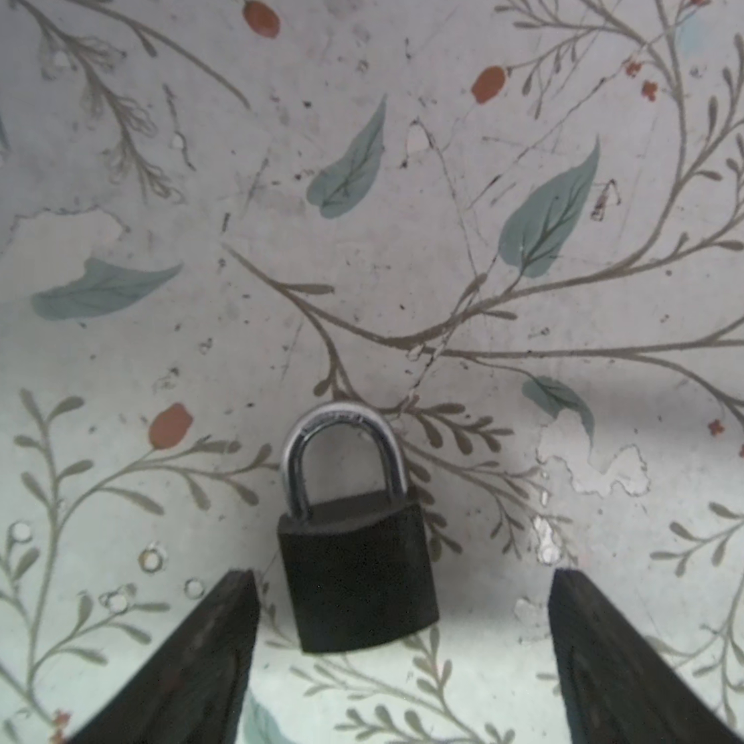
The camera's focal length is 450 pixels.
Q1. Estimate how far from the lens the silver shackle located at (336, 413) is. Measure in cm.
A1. 10.3cm, roughly.

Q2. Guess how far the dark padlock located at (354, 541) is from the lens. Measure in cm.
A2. That's 9.5cm.

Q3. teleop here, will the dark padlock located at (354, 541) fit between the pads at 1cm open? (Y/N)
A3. N

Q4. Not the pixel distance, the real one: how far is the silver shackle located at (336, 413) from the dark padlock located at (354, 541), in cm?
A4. About 2.6cm, straight-line.

